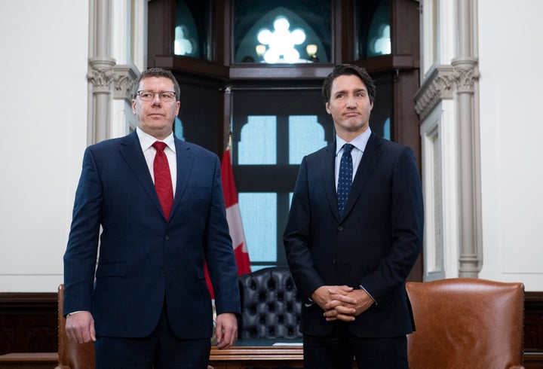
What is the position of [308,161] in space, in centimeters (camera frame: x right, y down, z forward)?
(14, -9, 304)

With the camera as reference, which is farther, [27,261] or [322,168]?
[27,261]

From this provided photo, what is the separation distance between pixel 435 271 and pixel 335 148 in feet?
10.6

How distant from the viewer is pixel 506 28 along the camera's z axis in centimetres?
547

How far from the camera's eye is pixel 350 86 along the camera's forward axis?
289 centimetres

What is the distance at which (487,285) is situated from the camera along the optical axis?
3.62 metres

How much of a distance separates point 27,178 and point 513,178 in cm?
324

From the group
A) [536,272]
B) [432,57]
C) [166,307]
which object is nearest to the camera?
[166,307]

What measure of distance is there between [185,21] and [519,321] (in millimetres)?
4376

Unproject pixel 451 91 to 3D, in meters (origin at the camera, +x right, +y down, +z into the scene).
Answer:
(1.25, -0.65, 5.55)

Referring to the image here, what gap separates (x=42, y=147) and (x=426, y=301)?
291 centimetres

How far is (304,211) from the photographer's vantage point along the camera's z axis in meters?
2.91

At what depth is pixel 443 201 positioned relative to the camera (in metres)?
5.55

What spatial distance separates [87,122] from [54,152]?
30 cm

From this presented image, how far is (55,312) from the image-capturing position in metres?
5.36

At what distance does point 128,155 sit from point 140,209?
0.21 metres

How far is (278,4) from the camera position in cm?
712

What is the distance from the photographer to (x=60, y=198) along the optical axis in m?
5.32

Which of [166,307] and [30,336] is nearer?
[166,307]

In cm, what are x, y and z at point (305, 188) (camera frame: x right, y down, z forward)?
(13, 2, 296)

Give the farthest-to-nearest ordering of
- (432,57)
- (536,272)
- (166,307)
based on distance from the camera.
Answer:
1. (432,57)
2. (536,272)
3. (166,307)

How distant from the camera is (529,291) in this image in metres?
5.25

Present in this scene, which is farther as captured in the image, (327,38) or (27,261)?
(327,38)
